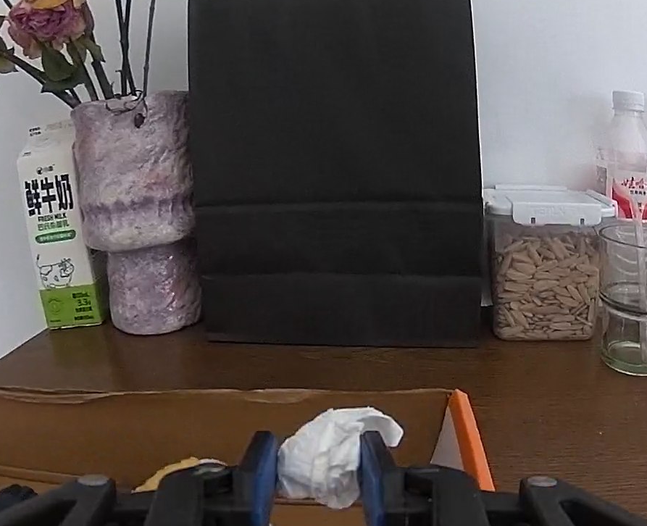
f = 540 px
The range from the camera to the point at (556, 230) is 42.1 cm.
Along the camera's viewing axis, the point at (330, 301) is 47.1 cm out.
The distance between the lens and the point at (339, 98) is 43.3 cm.
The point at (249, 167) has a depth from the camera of 46.3 cm.
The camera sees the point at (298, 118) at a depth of 44.5 cm.
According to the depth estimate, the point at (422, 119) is 41.5 cm from the camera.
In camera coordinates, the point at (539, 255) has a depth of 42.8 cm.
